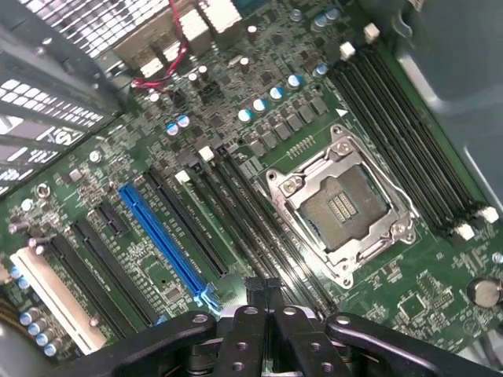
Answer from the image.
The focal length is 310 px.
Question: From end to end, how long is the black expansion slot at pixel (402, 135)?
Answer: 13.5 centimetres

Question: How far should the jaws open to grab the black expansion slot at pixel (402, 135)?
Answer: 3.9 centimetres

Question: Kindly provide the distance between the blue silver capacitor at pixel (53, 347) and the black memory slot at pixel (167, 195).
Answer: 13.3 centimetres

